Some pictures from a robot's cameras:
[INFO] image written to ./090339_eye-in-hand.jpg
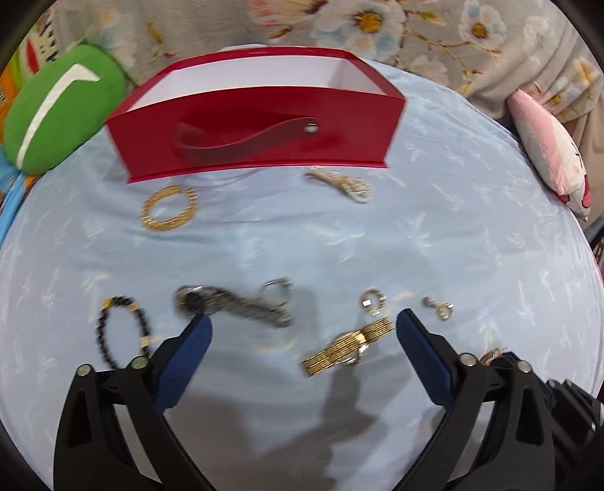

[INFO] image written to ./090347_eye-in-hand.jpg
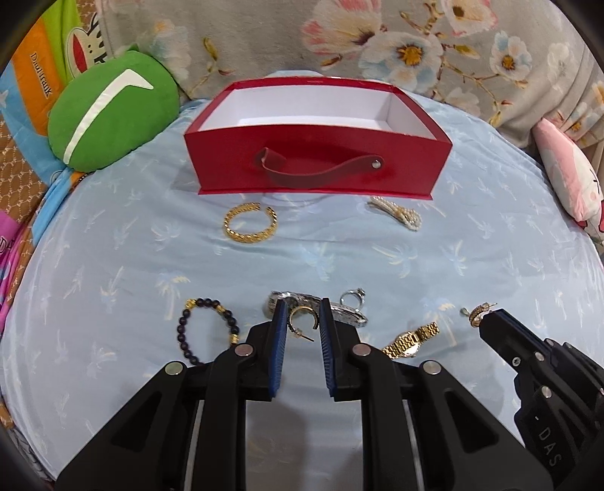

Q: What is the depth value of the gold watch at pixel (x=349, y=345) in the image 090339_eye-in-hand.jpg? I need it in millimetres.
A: 143 millimetres.
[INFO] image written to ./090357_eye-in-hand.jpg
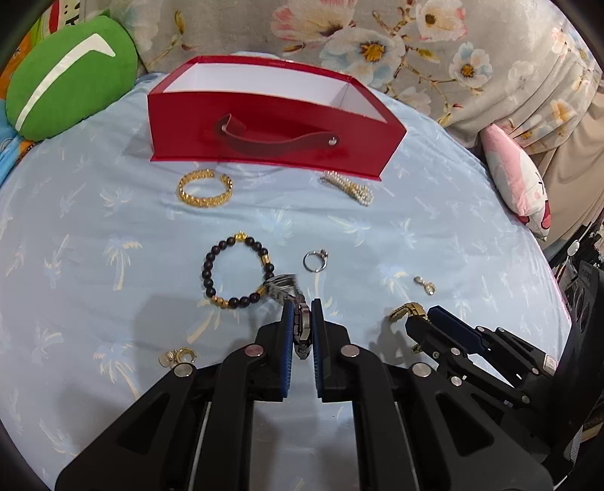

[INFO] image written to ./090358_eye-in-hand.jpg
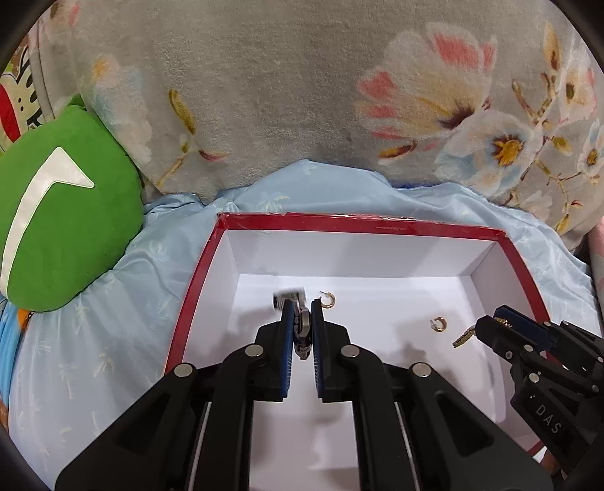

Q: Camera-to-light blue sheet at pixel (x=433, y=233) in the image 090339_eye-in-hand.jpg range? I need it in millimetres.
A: 205 millimetres.
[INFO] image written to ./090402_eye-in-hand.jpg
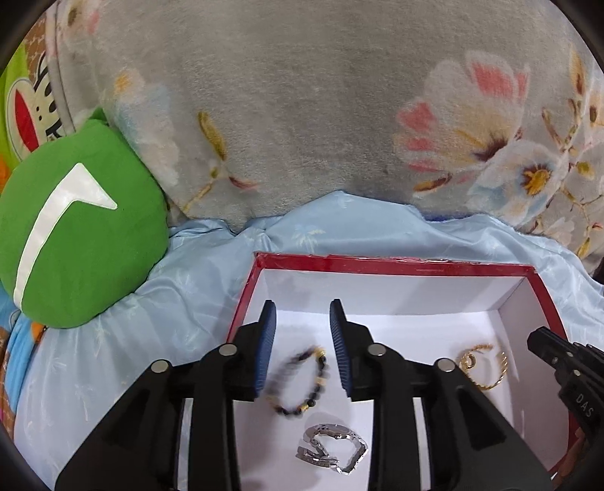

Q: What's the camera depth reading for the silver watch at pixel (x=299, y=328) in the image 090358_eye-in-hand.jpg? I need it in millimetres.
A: 109 millimetres.
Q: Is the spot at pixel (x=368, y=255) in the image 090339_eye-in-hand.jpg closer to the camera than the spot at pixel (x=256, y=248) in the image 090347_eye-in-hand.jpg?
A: Yes.
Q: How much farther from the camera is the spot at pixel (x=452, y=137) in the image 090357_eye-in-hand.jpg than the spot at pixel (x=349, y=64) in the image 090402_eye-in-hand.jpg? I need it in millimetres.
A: 392 millimetres.
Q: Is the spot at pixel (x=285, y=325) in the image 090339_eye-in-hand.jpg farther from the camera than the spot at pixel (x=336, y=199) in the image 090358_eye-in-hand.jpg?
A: No.
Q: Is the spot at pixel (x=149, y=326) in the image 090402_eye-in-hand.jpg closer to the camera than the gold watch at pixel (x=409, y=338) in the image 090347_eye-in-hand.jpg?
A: No.
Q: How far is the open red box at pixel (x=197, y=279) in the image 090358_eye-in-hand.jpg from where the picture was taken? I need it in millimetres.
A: 160 millimetres.
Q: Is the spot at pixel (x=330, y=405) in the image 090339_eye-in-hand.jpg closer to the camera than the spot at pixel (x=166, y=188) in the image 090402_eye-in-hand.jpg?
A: Yes.
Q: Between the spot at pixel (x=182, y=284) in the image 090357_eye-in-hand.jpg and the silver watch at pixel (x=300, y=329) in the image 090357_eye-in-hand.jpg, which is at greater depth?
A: The spot at pixel (x=182, y=284) in the image 090357_eye-in-hand.jpg.
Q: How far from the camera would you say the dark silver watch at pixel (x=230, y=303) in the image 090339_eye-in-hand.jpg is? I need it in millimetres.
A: 154 millimetres.
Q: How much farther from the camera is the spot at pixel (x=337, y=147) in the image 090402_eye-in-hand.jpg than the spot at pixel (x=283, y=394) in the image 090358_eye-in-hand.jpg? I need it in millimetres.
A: 193 millimetres.
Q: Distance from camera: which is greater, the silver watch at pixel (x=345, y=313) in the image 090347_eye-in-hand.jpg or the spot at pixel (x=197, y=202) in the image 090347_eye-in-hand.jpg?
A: The spot at pixel (x=197, y=202) in the image 090347_eye-in-hand.jpg.
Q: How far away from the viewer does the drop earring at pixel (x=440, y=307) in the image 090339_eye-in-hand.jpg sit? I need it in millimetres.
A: 164 millimetres.
